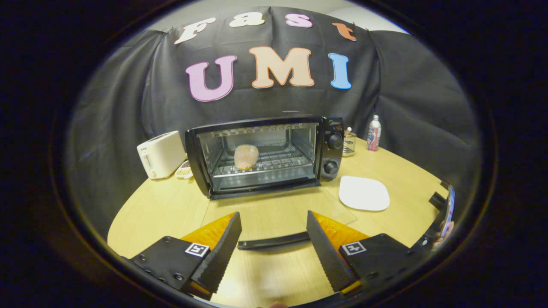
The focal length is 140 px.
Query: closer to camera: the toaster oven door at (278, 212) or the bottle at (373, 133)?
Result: toaster oven door
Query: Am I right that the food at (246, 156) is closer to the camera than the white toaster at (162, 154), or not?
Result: yes
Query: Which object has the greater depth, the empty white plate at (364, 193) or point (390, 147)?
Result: point (390, 147)
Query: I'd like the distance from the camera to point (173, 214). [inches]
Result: 10.4
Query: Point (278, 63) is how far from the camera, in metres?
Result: 0.596
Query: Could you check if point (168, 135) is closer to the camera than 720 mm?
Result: yes
